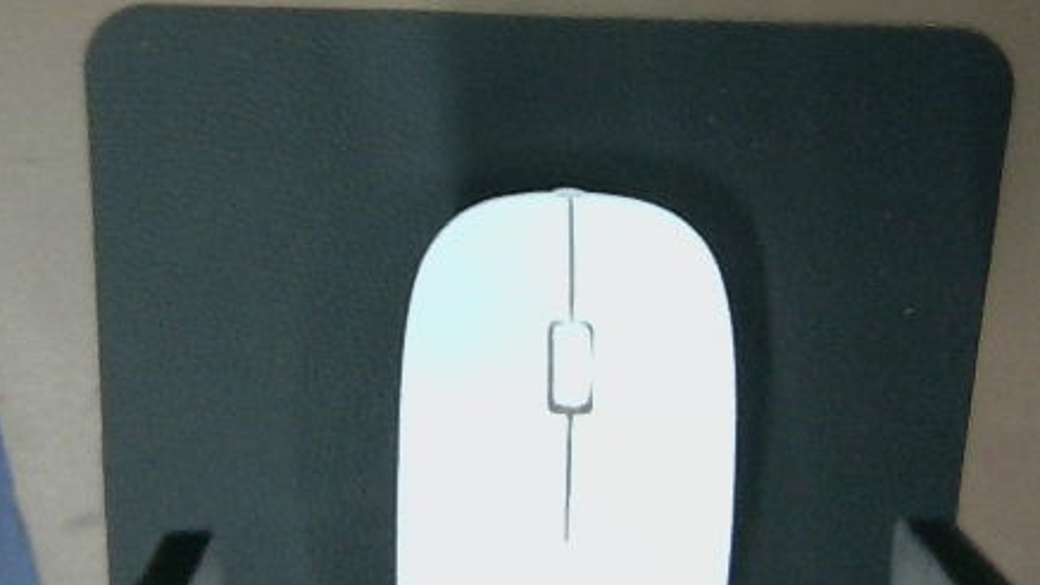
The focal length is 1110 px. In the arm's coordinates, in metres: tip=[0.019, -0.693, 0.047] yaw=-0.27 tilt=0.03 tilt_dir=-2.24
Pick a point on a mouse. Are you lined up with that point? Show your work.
Mouse: at (567, 433)
Where the gripper would land: (538, 452)
Error right in the image ≈ 0.005 m
Error up in the image ≈ 0.004 m
Image right, in the arm's axes = (cos(yaw), sin(yaw)) = (cos(-0.27), sin(-0.27)) = (0.964, -0.267)
Image up, in the arm's axes = (-sin(yaw), cos(yaw)) = (0.267, 0.964)
Move = error right × image right + error up × image up = 0.005 × (0.964, -0.267) + 0.004 × (0.267, 0.964) = (0.006, 0.003) m
Goal = tip + move = (0.019, -0.693) + (0.006, 0.003) = (0.025, -0.690) m
Distance to move = √(0.006² + 0.003²) = 0.007 m
Lined up (within 0.02 m)? 0.007 < 0.02, so yes
